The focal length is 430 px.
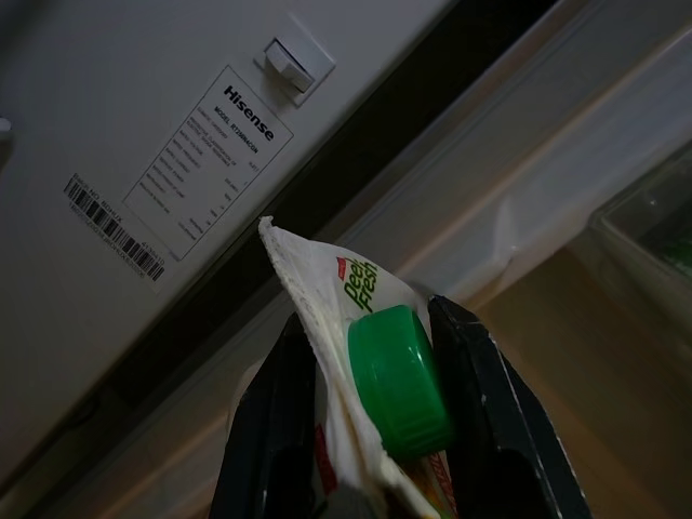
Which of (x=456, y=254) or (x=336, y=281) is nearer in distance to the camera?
(x=336, y=281)

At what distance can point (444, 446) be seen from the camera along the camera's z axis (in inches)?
3.00

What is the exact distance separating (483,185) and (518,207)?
1.7cm

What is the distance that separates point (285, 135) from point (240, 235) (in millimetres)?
53

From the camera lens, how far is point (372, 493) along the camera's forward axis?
66 mm

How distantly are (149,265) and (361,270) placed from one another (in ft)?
0.52

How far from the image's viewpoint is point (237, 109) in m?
0.20

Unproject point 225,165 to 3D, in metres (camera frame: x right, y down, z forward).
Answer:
(-0.057, -0.044, 0.203)

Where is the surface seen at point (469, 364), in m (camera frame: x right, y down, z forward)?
(0.021, 0.018, 0.075)

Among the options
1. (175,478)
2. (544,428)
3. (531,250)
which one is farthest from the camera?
(175,478)

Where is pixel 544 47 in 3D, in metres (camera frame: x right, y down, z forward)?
(0.083, -0.089, 0.179)

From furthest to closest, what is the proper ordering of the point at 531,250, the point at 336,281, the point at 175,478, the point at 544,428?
the point at 175,478 > the point at 531,250 > the point at 336,281 > the point at 544,428

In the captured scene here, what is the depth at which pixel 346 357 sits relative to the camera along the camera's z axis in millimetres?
79

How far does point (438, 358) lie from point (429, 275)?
9.9cm

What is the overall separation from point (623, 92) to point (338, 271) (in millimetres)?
138

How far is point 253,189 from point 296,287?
0.430 ft

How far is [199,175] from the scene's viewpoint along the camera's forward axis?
0.21 metres

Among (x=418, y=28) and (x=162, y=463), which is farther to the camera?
(x=162, y=463)

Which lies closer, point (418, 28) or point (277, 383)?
point (277, 383)

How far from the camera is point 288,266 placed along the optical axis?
8.5 centimetres

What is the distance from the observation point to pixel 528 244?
0.17 m

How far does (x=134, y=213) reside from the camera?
218 millimetres

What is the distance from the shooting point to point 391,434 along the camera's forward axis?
7.3 cm
